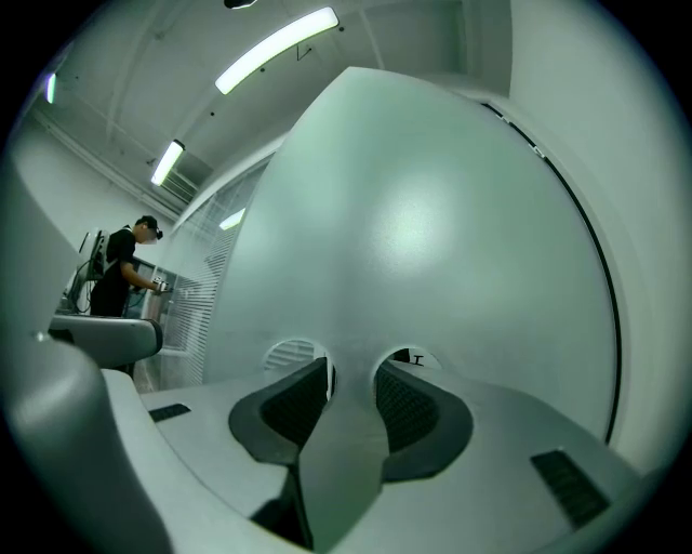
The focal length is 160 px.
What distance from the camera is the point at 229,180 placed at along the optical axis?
1322 mm
